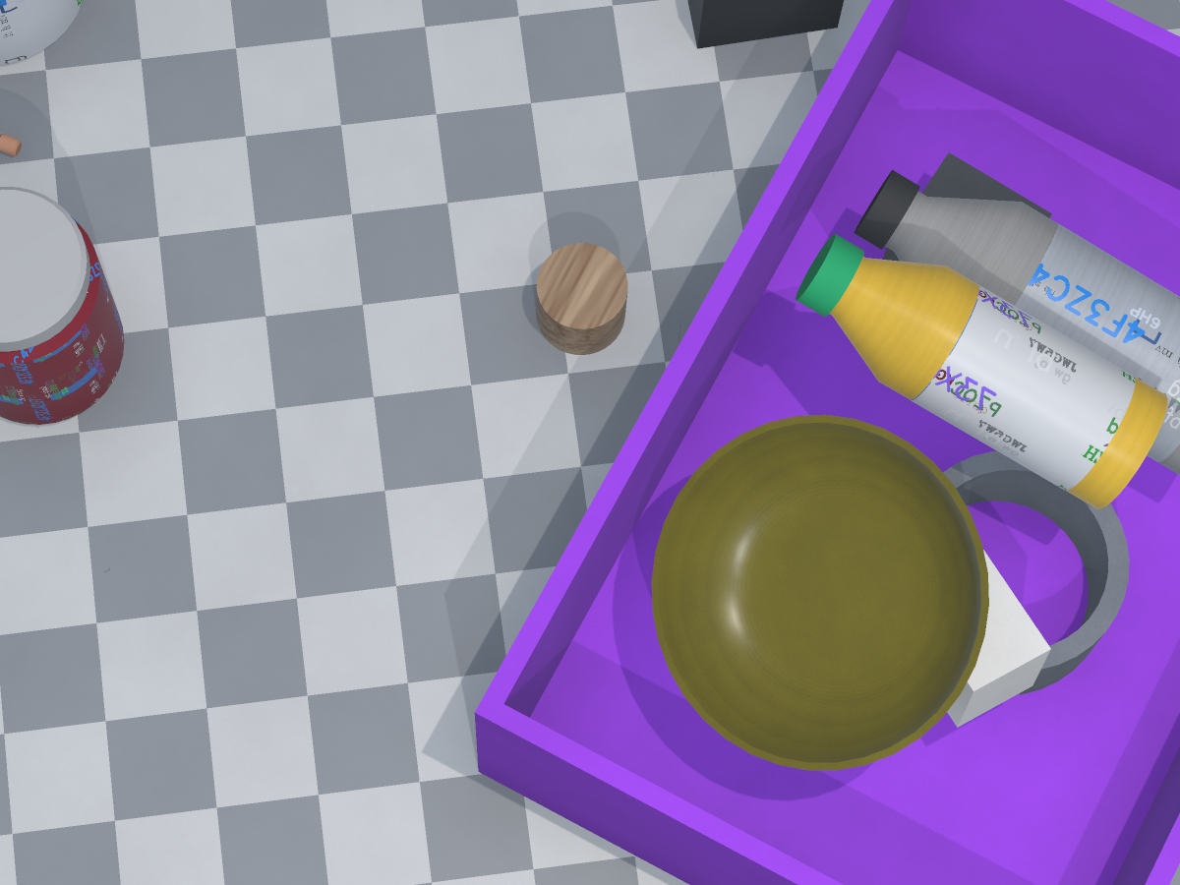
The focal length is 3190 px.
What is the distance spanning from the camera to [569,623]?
1.293m

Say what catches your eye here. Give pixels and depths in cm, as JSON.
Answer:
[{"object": "bowl", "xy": [820, 592], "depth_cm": 125.7}]

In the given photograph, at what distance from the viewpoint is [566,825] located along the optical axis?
4.319ft

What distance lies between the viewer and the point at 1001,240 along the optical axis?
1.270 metres

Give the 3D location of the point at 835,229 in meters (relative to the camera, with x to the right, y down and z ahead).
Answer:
(0.107, -0.093, 1.390)

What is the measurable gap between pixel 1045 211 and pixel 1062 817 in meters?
0.253

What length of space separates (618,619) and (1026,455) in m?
0.199

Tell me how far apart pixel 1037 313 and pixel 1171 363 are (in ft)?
0.186

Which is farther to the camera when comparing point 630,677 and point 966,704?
point 630,677

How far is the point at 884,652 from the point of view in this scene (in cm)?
124.7

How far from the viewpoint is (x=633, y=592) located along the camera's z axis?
52.84 inches

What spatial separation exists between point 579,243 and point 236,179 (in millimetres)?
159

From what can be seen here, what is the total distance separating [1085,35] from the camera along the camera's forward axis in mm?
1315

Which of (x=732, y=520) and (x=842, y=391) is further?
(x=842, y=391)

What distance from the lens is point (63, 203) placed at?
1.389m

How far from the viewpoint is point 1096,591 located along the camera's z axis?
132.3 cm

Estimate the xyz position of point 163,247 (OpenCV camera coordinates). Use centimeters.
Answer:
(-18.5, -8.5, 138.5)
